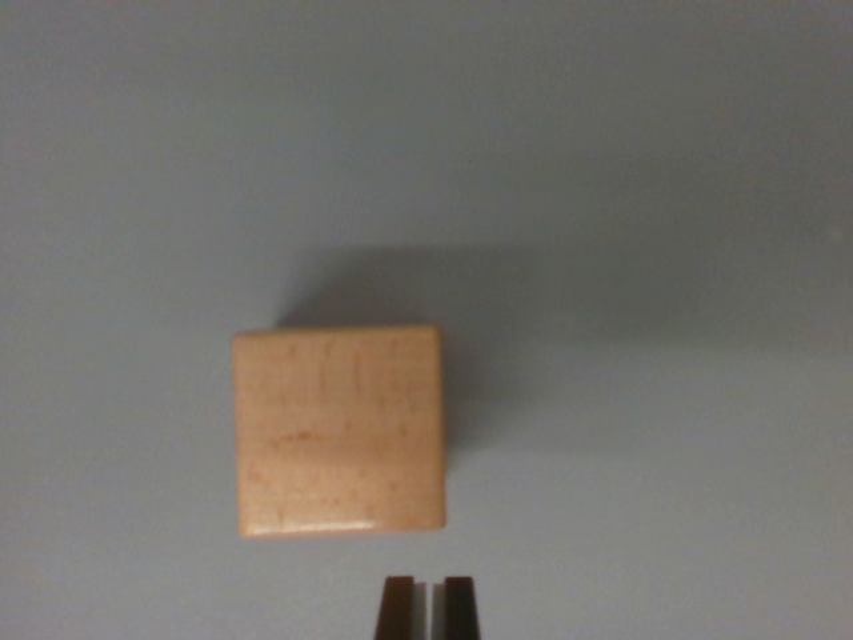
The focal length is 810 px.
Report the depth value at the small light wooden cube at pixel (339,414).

172 millimeters

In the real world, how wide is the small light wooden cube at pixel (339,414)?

44 millimeters

